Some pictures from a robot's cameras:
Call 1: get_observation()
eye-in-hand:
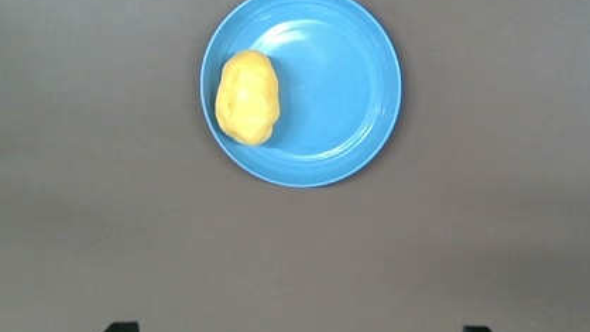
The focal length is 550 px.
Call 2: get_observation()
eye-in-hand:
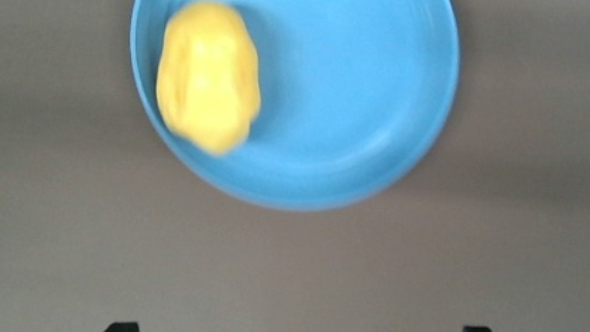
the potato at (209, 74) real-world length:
8.8 cm
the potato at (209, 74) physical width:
5.8 cm
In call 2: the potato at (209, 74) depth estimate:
30.2 cm
